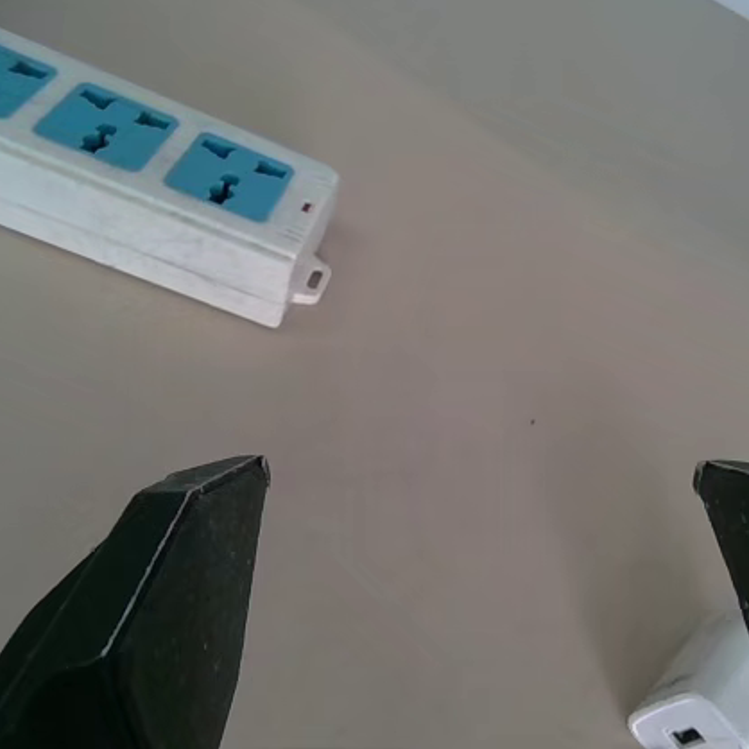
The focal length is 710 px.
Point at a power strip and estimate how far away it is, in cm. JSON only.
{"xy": [2, 129], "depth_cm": 20.6}
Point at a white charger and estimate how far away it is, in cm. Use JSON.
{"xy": [712, 712], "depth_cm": 20.2}
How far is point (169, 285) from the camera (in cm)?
23.7
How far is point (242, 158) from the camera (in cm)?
23.8
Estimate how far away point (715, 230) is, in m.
0.41
